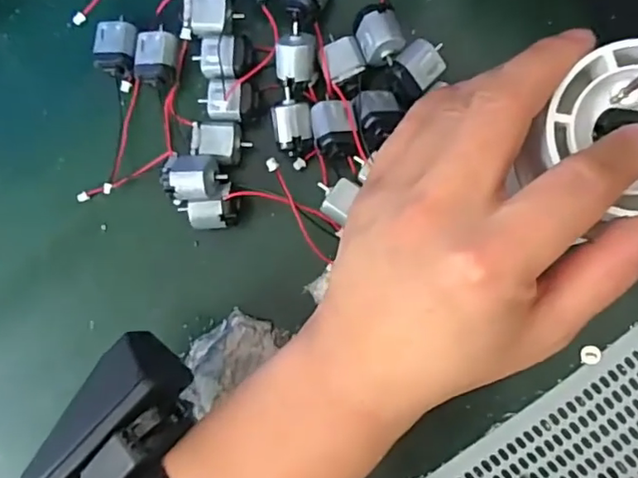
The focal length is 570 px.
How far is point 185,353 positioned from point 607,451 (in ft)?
0.632

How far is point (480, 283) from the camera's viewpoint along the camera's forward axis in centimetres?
15.2

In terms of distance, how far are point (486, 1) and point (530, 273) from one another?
0.531 ft

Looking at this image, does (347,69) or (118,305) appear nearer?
(347,69)

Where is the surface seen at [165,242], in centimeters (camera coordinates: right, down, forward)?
(-7.4, 0.2, 27.9)

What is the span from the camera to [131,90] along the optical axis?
0.278m

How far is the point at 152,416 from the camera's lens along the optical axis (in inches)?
8.36

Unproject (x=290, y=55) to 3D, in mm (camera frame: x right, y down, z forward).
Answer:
(-12, -80, 250)

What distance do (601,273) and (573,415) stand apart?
10.8cm

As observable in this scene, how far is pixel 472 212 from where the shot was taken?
0.160m

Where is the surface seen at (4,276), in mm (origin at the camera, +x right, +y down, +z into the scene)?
(-156, 19, 285)

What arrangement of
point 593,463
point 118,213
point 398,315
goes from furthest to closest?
point 118,213, point 593,463, point 398,315

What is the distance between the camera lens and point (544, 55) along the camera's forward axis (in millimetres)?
173

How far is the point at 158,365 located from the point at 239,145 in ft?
0.341

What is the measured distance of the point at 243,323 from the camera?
269 mm

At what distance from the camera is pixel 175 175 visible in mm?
249

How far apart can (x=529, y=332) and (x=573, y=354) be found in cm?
9.8

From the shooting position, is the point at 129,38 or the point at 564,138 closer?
the point at 564,138

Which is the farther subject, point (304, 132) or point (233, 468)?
point (304, 132)

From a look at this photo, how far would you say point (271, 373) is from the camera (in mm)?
208

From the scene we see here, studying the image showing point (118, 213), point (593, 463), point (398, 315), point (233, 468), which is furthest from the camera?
point (118, 213)

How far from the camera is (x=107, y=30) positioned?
0.869ft

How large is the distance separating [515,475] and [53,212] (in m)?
0.248
